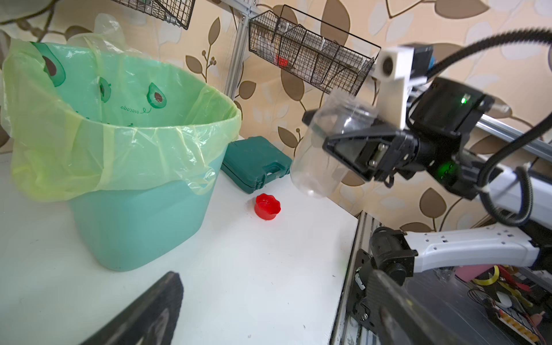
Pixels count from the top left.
If a marble started at the mint-green bin at (131, 224) and rolled straight toward the left edge of the photo, would it cross the photo's centre line?
Answer: no
Pushing the mint-green bin at (131, 224) leftward: does that bring it nearer the image centre?
Answer: no
